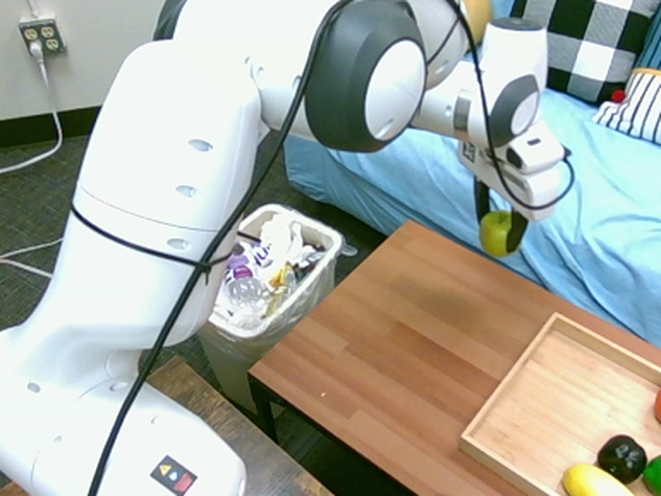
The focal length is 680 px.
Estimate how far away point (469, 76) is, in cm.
81.0
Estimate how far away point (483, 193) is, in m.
1.051
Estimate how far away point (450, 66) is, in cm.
62.1
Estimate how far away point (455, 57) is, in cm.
61.6
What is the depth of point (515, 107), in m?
0.794
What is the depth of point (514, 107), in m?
0.793
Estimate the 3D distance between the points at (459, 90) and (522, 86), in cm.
7.4
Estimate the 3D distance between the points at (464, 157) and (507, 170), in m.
0.112
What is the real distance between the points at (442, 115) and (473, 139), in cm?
4.8
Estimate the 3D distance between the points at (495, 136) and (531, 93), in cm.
6.6
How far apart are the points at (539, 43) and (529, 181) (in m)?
0.175
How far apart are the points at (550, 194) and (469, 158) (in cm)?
17.2
